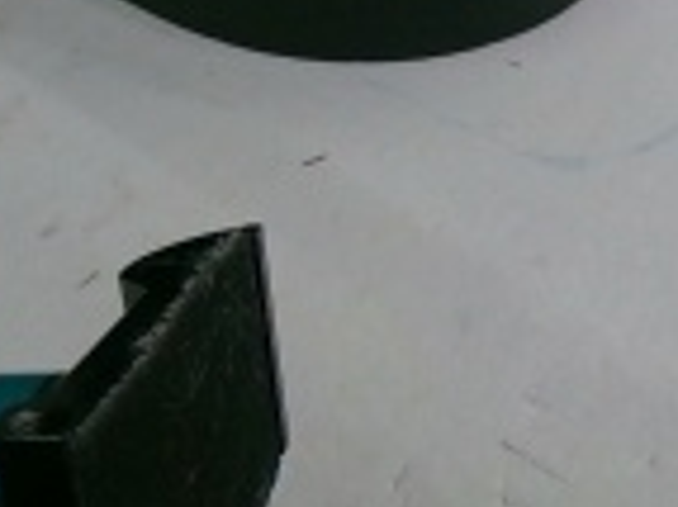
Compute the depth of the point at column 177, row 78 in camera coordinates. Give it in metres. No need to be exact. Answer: roughly 0.24 metres
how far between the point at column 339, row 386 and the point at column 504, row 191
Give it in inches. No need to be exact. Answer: roughly 2 inches
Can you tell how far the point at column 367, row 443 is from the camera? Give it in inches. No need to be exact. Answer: roughly 7 inches
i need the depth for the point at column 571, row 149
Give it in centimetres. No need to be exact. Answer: roughly 23 centimetres
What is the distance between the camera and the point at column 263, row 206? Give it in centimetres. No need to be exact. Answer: roughly 22 centimetres
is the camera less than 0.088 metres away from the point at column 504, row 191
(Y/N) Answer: N
